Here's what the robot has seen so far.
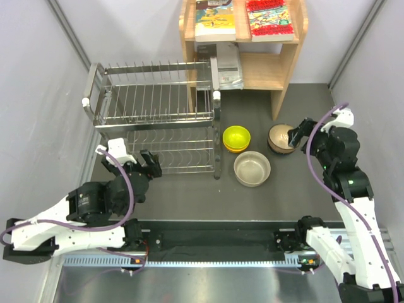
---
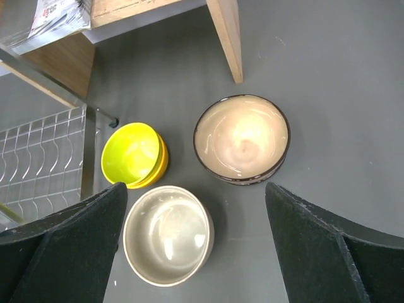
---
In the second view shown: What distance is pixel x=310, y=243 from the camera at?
8.9 centimeters

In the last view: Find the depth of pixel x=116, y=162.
44.5 centimeters

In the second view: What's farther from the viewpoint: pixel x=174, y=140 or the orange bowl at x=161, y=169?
pixel x=174, y=140

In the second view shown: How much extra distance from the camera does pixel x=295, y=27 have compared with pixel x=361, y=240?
41.4 centimeters

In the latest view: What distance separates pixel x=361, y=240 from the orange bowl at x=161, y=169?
37.3 centimeters

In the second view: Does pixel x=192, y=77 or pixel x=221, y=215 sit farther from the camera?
pixel x=192, y=77

